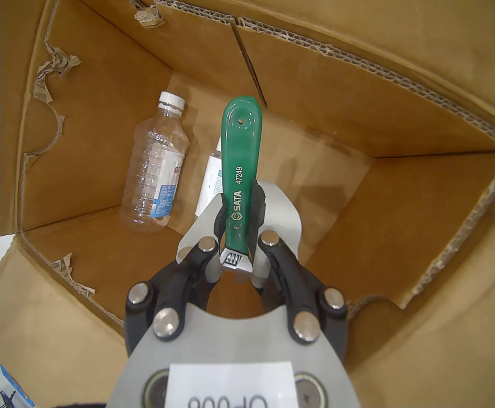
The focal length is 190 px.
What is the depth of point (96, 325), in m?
0.151
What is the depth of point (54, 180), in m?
0.186
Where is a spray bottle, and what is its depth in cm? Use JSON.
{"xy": [209, 173], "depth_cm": 23.3}
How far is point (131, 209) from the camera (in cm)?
25.0
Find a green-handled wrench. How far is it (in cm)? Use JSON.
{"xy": [240, 154], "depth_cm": 10.2}
